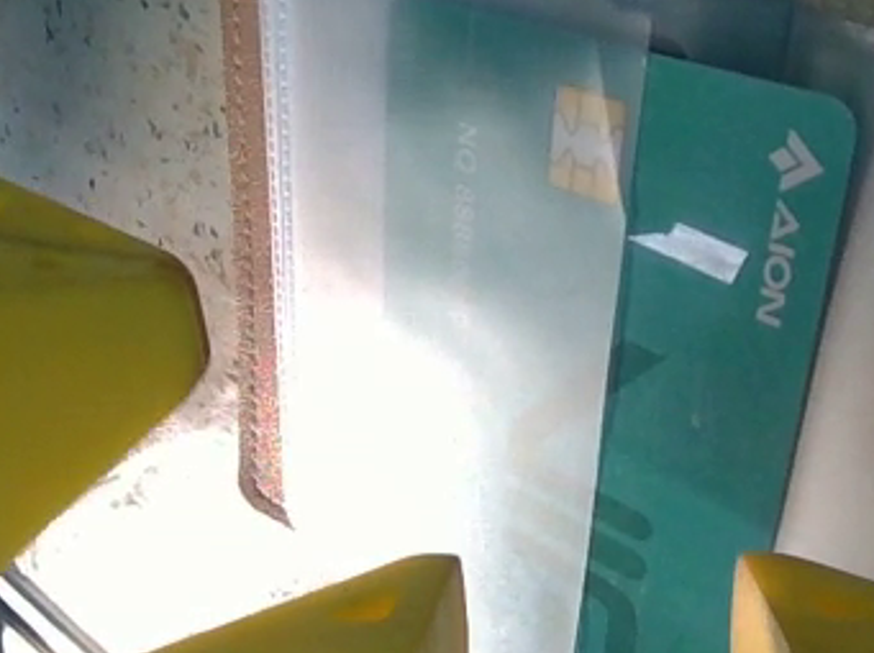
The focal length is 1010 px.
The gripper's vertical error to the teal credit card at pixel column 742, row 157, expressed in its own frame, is 38 mm up.
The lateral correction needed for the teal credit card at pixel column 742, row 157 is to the right.
